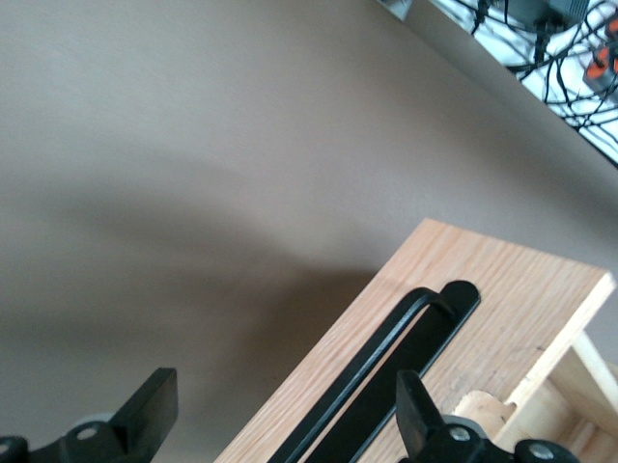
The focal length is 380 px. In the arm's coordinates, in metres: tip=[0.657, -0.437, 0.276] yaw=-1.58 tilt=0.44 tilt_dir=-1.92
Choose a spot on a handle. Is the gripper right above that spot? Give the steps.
Handle: pixel (387, 371)
Going straight down, the gripper lands at: (194, 214)
Error right in the image ≈ 0.065 m
Error up in the image ≈ -0.036 m
Image right, in the arm's axes = (cos(yaw), sin(yaw)) = (cos(-1.58), sin(-1.58)) = (-0.009, -1.000)
Image up, in the arm's axes = (-sin(yaw), cos(yaw)) = (1.000, -0.009)
Move = error right · image right + error up · image up = 0.065 · (-0.009, -1.000) + (-0.036) · (1.000, -0.009) = (-0.037, -0.065) m
Target = tip + move = (0.657, -0.437) + (-0.037, -0.065) = (0.620, -0.502) m
Length of the move = √((-0.037)² + (-0.065)²) = 0.075 m
Lined up (within 0.02 m)? 0.075 ≥ 0.02, so no
